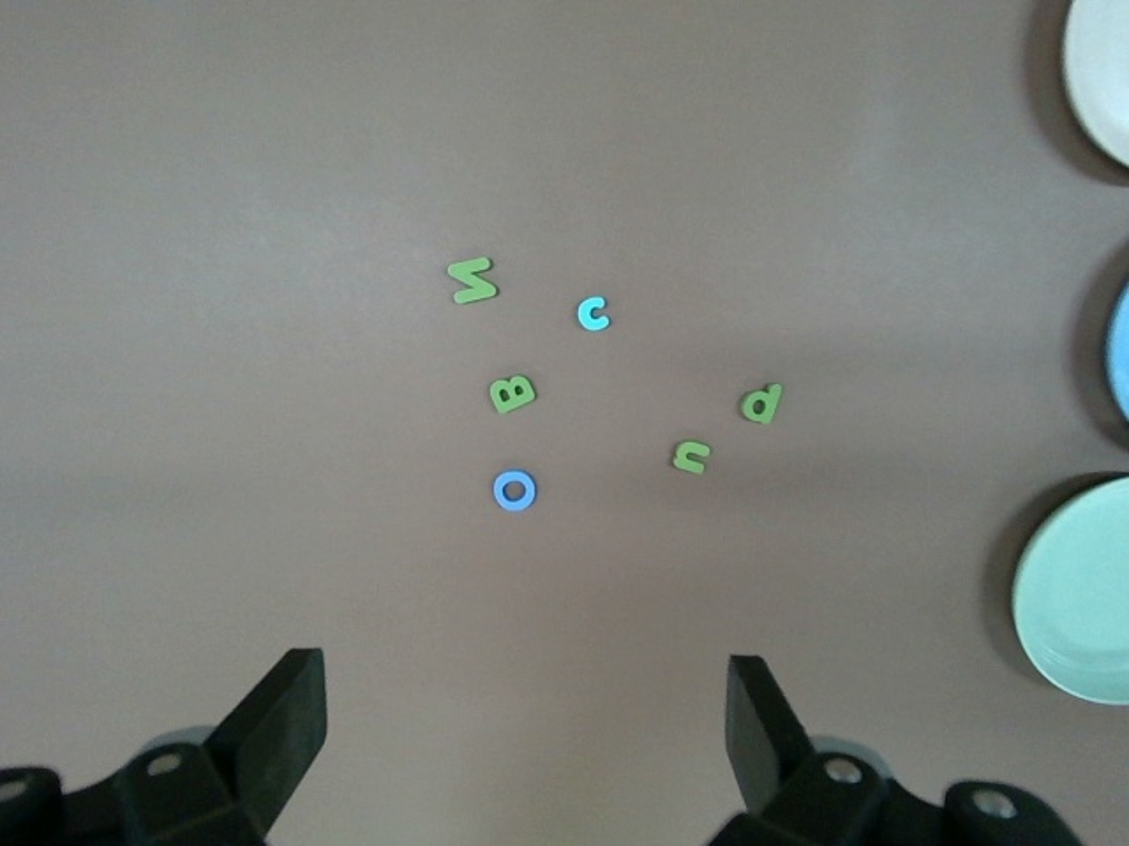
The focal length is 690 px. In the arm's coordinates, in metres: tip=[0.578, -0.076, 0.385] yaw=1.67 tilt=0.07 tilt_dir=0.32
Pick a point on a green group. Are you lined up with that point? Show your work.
Green group: pixel (505, 397)
Where the gripper would land: (550, 434)
Error right in the picture ~ -0.034 m
Error up in the picture ~ 0.031 m
Picture right, in the arm's axes = (cos(yaw), sin(yaw)) = (cos(1.67), sin(1.67)) = (-0.099, 0.995)
Picture up, in the arm's axes = (-sin(yaw), cos(yaw)) = (-0.995, -0.099)
Move = error right * picture right + error up * picture up = -0.034 * (-0.099, 0.995) + 0.031 * (-0.995, -0.099) = (-0.027, -0.037) m
Target = tip + move = (0.578, -0.076) + (-0.027, -0.037) = (0.551, -0.113) m
Length of the move = sqrt((-0.027)**2 + (-0.037)**2) = 0.046 m
Lined up (within 0.02 m)? 0.046 >= 0.02, so no
